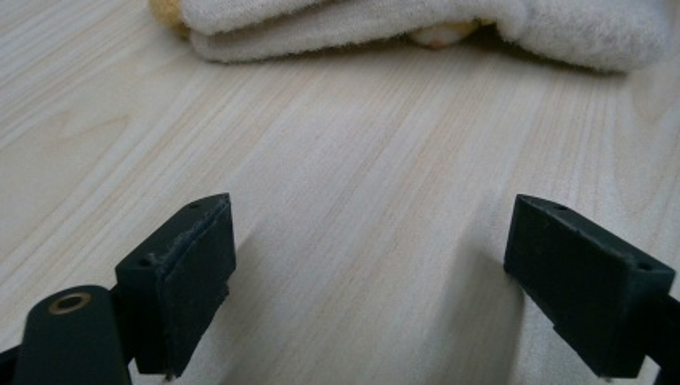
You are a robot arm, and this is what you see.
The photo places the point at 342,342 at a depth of 9 cm.
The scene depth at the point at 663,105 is 13 cm.
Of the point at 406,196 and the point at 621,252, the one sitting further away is the point at 406,196.
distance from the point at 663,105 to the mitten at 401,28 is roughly 11 cm
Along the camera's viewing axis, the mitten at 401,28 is 13 cm out.
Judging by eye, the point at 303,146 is 12 cm from the camera.
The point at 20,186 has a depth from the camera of 11 cm.
